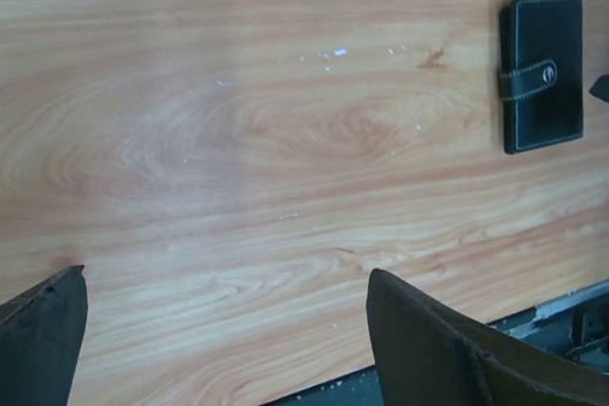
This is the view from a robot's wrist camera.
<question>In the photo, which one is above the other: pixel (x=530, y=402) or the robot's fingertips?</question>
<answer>The robot's fingertips.</answer>
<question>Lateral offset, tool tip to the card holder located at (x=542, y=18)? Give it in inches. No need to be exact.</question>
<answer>Right by 8 inches.</answer>
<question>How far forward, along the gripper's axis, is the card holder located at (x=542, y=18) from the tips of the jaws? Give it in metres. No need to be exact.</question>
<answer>About 0.25 metres.</answer>
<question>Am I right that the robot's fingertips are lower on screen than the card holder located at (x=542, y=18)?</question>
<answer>Yes.</answer>
